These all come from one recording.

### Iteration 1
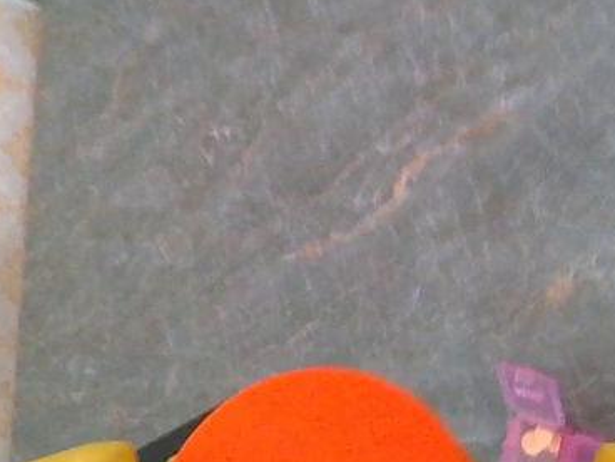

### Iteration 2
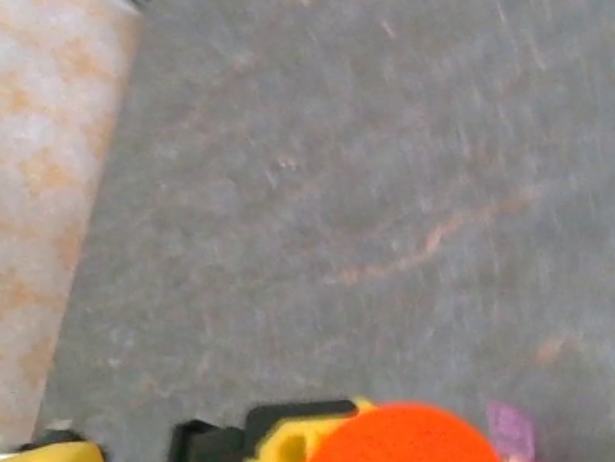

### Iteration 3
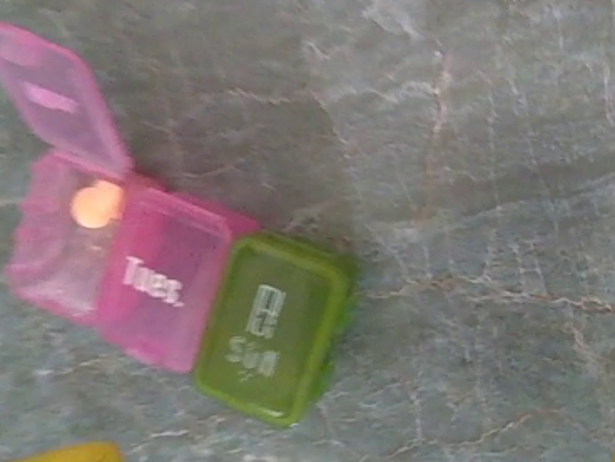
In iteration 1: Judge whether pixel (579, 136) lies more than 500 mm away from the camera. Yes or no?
No
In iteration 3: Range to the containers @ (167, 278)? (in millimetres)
Somewhere near 158 mm.
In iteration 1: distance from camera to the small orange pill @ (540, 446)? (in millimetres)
Close to 299 mm.
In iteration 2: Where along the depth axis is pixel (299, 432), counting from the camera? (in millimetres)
It's roughly 212 mm from the lens.
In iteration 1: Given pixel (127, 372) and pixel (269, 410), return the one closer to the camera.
Pixel (269, 410) is nearer.
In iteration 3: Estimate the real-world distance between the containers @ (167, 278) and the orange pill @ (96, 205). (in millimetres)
Looks like 33 mm.
